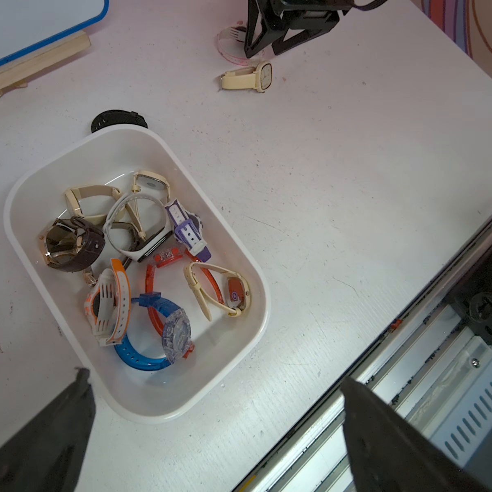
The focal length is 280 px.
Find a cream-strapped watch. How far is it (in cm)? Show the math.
Position in the image: (255, 77)
Edges: (221, 76), (272, 76)
Span in the image = 272 − 221 = 51 px
Real span ≈ 7.2 cm
Depth = focal length × real span ÷ span in the image = 280 × 7.2 ÷ 51 = 39.5 cm
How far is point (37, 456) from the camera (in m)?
0.071
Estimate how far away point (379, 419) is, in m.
0.074
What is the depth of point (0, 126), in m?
0.332
